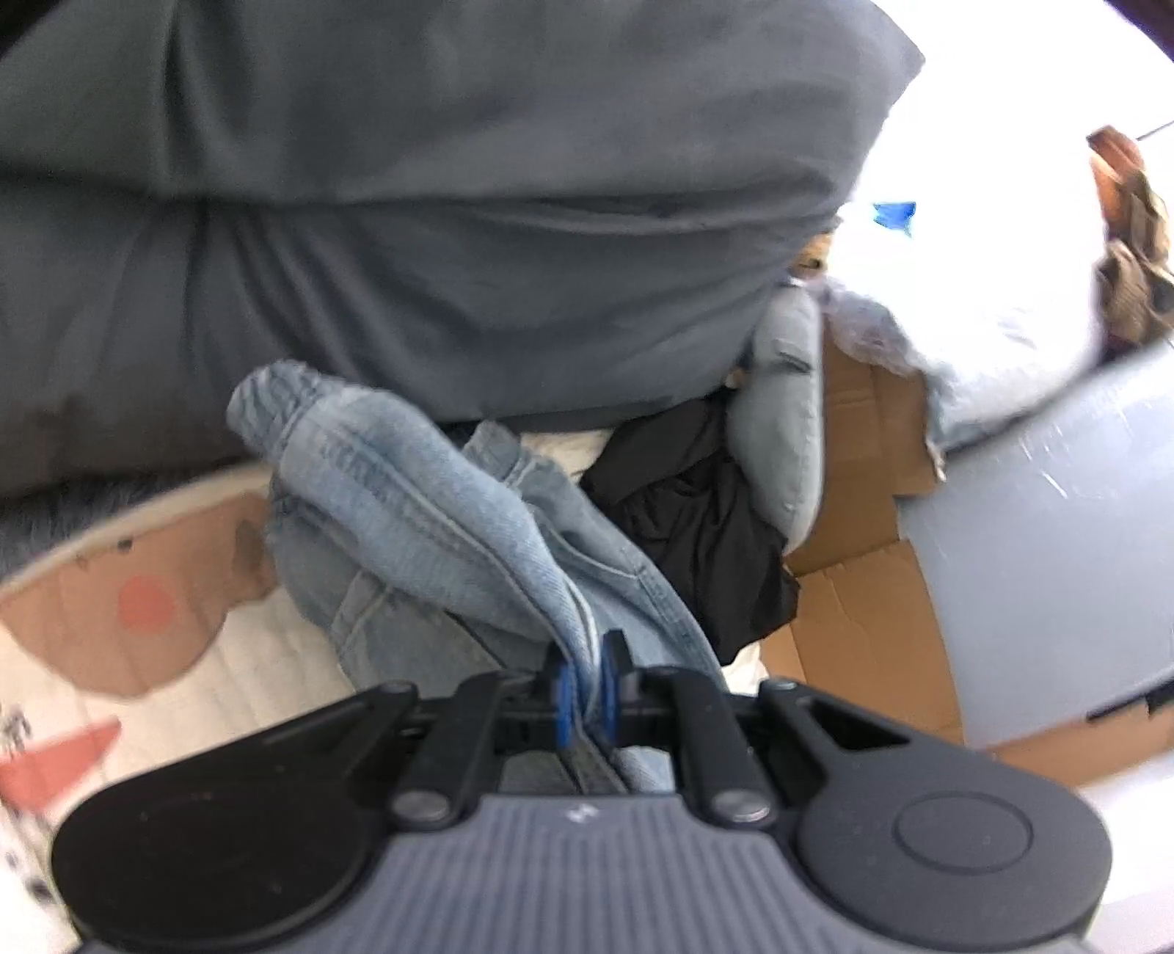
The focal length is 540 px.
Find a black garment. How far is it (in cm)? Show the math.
Location: (666, 478)
Edge pixels: (648, 417), (735, 655)
Apparent span = √((735 - 648)² + (655 - 417)²) = 253 px
Actual span ≈ 22.9 cm
Depth = focal length · actual span / apparent span = 540 · 22.9 / 253 = 48.9 cm
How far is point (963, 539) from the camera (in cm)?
66.7
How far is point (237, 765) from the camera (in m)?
0.06
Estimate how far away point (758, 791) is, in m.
0.06
